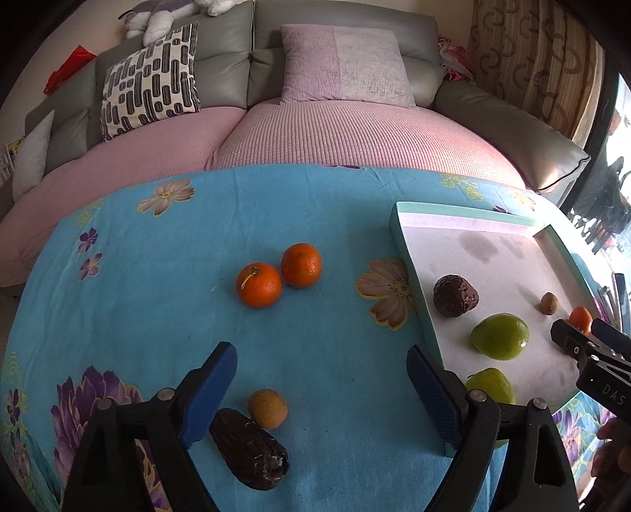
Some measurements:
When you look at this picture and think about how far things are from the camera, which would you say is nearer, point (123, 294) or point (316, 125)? Point (123, 294)
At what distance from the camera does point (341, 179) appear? 29.4cm
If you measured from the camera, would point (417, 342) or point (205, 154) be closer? Point (417, 342)
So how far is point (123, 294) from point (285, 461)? 20.8cm
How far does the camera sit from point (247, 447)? 10.0cm
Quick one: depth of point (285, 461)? 10.3cm
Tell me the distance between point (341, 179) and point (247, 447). 29.7cm
